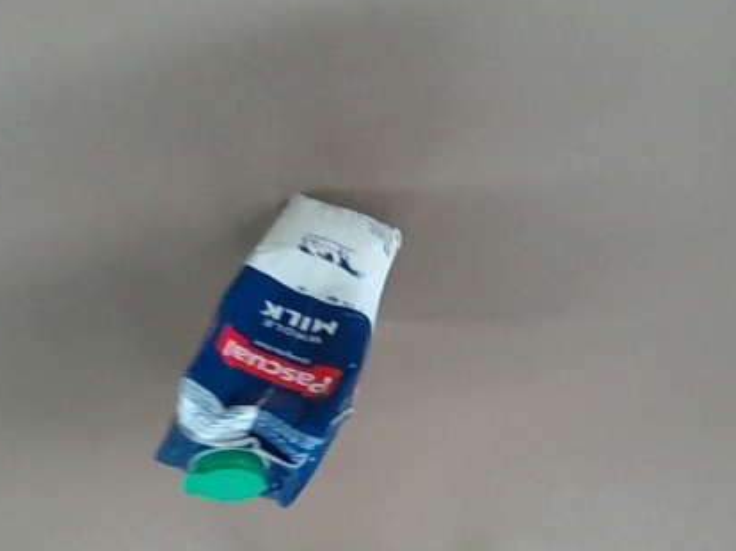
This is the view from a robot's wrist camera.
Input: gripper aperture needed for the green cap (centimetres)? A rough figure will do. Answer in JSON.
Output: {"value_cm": 4}
